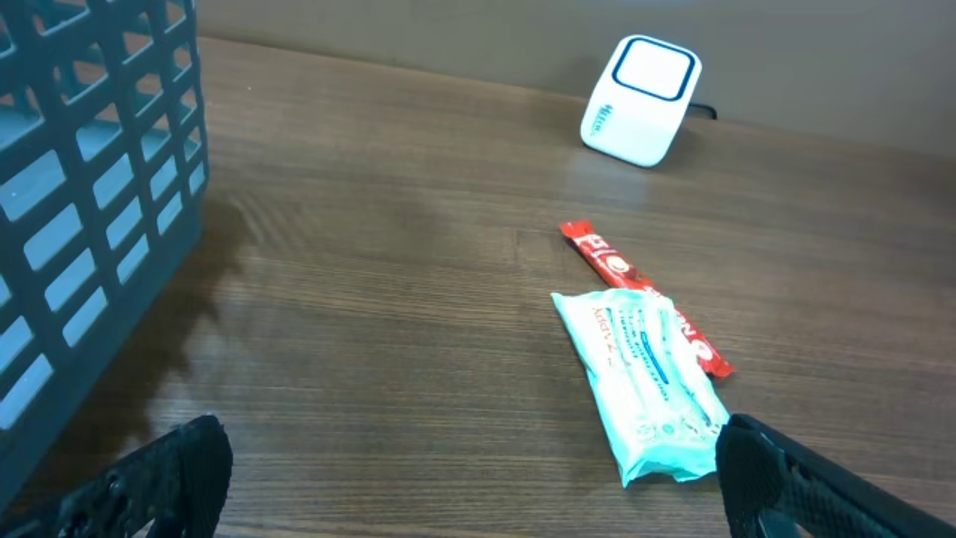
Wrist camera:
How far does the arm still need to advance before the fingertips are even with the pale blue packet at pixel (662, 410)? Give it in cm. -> 12.5 centimetres
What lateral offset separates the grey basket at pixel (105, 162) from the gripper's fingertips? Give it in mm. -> 149 millimetres to the left
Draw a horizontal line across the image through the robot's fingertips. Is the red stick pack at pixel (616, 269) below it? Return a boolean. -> False
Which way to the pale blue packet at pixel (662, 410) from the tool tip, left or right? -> Right
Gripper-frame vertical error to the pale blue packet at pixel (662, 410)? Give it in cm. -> 10.5 centimetres down
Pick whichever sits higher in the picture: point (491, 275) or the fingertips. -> Point (491, 275)
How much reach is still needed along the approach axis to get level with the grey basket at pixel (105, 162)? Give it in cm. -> 12.0 centimetres
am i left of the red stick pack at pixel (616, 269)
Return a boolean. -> True
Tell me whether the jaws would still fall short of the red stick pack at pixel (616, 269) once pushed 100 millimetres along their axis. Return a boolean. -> True
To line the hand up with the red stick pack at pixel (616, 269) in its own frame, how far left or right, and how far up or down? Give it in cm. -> 9.8 centimetres to the right, 8.2 centimetres down
